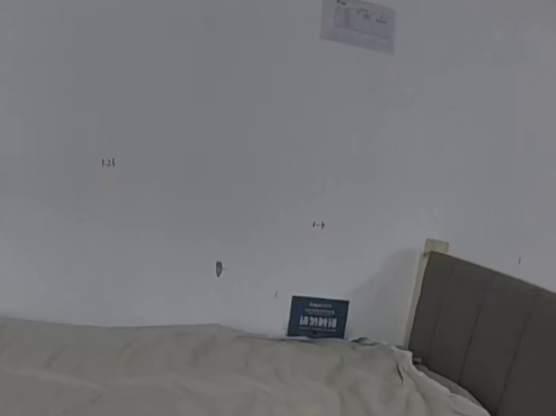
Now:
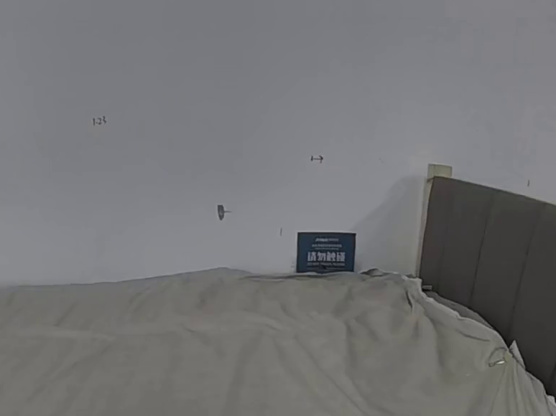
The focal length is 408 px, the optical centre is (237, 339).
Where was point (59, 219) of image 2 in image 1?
[56, 256]
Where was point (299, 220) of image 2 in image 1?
[294, 284]
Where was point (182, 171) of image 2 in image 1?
[185, 224]
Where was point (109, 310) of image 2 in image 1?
[100, 357]
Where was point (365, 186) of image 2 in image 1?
[363, 256]
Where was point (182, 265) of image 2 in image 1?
[174, 317]
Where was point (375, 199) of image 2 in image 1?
[370, 268]
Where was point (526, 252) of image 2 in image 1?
[520, 335]
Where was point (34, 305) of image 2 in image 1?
[23, 341]
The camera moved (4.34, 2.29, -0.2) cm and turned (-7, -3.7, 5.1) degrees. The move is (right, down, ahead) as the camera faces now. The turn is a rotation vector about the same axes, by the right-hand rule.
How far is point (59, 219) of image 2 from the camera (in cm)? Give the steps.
In image 1: (56, 256)
Lens distortion: too large to triangulate
Estimated depth ≈ 112.5 cm
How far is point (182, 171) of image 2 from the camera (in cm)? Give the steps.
In image 1: (185, 224)
Lens distortion: too large to triangulate
Estimated depth ≈ 107.8 cm
